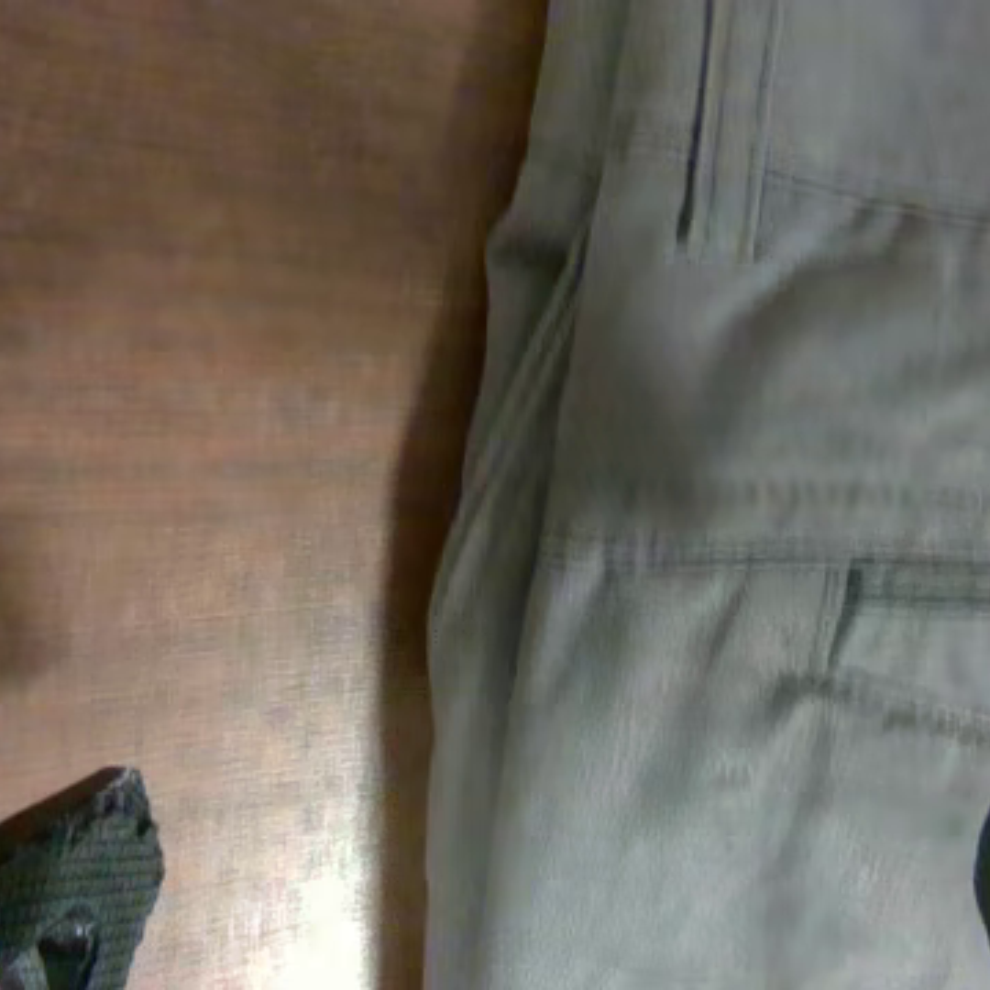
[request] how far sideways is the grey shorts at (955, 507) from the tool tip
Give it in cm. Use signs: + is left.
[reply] -6.4
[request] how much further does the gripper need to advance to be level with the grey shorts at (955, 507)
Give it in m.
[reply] 0.060
